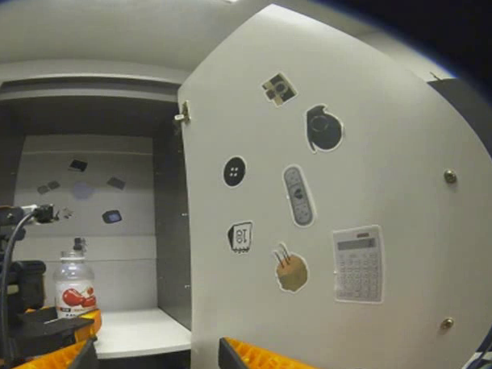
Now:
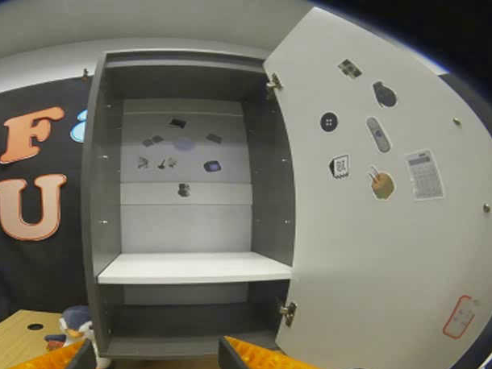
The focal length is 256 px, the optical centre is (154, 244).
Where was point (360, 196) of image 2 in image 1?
[261, 281]
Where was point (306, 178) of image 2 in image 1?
[203, 241]
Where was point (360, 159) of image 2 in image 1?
[267, 232]
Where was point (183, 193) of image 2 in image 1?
[79, 249]
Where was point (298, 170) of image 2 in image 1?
[195, 230]
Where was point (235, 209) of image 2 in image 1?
[138, 265]
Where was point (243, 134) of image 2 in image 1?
[150, 177]
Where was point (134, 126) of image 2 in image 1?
[31, 168]
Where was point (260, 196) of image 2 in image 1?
[162, 250]
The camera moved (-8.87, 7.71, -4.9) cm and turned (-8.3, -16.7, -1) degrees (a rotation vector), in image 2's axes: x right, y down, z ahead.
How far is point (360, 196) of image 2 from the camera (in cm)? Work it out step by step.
Same point in image 1: (261, 281)
Lens distortion: too large to triangulate
Estimated depth ≈ 24.2 cm
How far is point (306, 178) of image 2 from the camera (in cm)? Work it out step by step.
Same point in image 1: (203, 241)
Lens distortion: too large to triangulate
Estimated depth ≈ 37.5 cm
